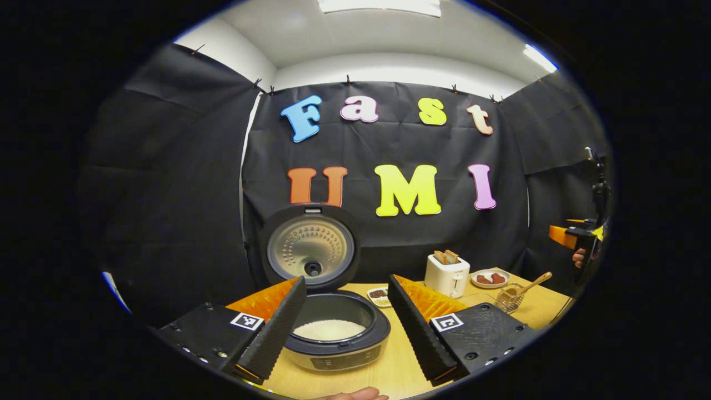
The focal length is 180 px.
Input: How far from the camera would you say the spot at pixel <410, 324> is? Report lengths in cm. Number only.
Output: 8.0
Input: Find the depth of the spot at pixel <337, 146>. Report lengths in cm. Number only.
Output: 90.4
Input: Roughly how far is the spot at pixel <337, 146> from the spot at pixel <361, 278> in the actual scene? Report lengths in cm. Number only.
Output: 78.6
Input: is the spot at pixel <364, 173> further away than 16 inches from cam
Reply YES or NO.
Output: YES
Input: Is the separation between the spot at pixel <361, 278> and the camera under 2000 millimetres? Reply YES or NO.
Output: YES
